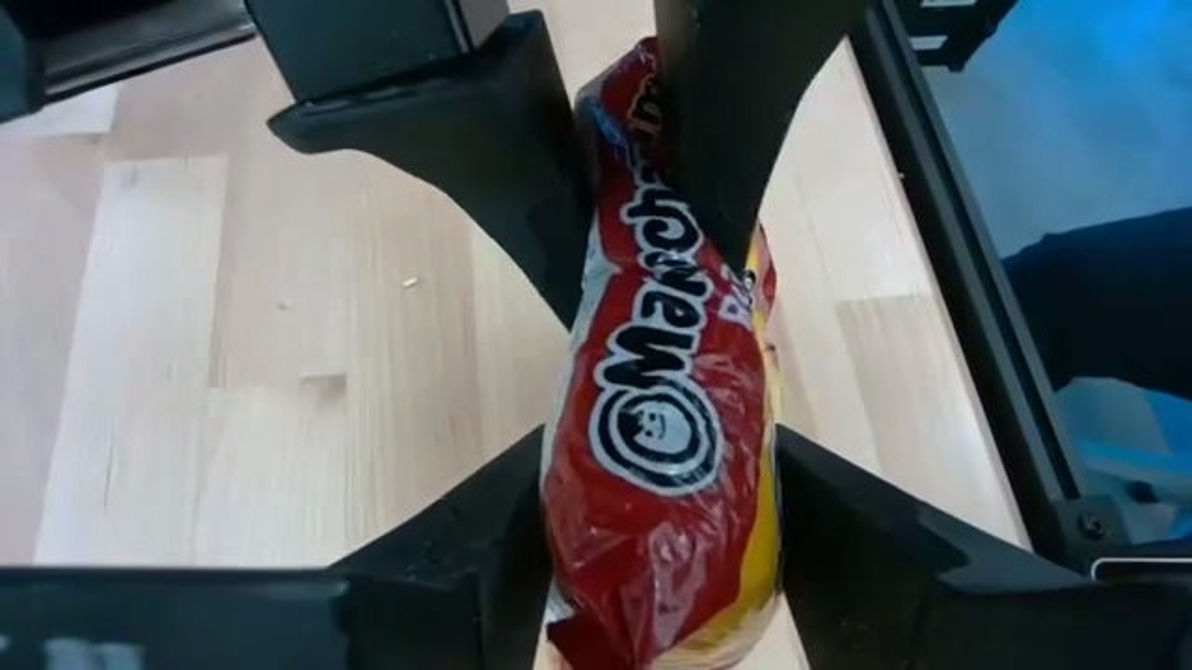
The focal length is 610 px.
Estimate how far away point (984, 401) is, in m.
0.236
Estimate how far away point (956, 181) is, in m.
0.263
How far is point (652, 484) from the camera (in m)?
0.069
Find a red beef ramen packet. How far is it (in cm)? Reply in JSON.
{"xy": [660, 494], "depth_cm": 6.8}
